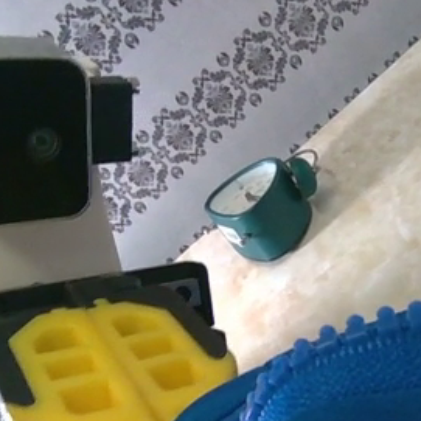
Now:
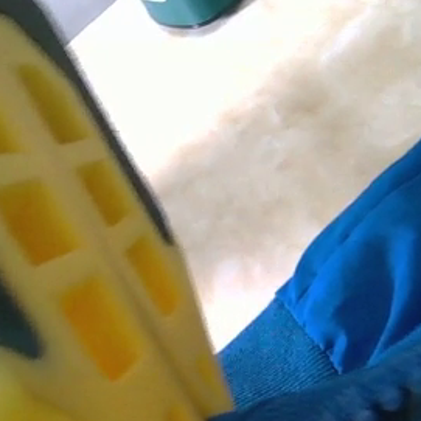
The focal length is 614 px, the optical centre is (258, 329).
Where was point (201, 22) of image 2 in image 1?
[271, 258]
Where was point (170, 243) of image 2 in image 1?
moved
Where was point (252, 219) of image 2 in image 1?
hidden
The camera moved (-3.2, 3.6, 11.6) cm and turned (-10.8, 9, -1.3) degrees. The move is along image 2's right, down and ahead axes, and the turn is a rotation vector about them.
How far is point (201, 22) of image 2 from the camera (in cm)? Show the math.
Match in image 1: (271, 258)
Lens distortion: small
Corrected for the turn = (271, 258) rotated by (10.8, -9, 1.3) degrees = (175, 134)
Disparity in y = 134 - 22 = 112 px
Pixels from centre = 134 - 329 = -195 px
Depth = (focal length · move down - pixels from centre · move ahead) / disparity = (614 · 3.6 - (-195) · 11.6) / 112 = (2210.4 - (-2262)) / 112 = 4472.4 / 112 = 39.9 cm
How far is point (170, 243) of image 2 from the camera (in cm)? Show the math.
Match in image 1: it moved, so can't triangulate
Depth ≈ 9.1 cm
